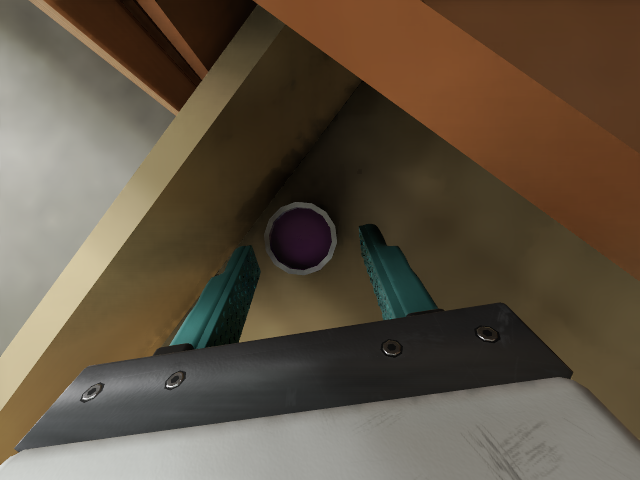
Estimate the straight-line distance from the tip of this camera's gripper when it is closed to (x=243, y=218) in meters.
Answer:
0.053

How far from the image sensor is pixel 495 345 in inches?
2.07

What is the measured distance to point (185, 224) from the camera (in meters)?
0.115

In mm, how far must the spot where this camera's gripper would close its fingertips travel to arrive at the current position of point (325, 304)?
62

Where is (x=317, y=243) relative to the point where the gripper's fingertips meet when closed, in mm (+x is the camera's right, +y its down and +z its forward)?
(6, -4, 2)

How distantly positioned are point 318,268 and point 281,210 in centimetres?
4.1

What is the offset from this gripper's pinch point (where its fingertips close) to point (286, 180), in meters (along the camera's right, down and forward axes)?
(-0.019, -0.052, 0.044)

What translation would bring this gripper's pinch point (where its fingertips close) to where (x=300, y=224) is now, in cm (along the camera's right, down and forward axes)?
(-0.5, -1.5, 0.3)

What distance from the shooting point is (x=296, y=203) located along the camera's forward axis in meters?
0.151

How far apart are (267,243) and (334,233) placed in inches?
1.60

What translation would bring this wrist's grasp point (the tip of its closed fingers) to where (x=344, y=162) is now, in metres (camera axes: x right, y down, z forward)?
(0.026, -0.065, 0.042)

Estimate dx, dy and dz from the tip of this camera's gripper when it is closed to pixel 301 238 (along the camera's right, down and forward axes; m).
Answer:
(-0.004, -0.007, 0.002)

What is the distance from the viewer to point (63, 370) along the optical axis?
109 millimetres

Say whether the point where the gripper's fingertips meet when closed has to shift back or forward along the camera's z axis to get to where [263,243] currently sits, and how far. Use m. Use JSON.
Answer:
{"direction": "forward", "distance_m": 0.046}

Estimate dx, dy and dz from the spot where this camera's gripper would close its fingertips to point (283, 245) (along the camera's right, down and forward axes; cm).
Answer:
(-1.5, -0.2, 0.3)

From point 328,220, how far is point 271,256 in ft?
0.132

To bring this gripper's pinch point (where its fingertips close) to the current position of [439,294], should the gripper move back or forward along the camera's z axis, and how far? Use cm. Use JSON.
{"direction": "forward", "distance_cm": 3.8}

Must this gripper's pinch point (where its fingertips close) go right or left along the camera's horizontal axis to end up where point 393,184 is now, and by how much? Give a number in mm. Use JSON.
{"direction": "right", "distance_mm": 63}

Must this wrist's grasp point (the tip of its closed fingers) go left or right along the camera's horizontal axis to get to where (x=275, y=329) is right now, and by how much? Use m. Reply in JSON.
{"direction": "left", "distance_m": 0.027}

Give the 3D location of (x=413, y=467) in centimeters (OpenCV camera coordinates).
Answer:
(1.4, 3.3, 3.7)
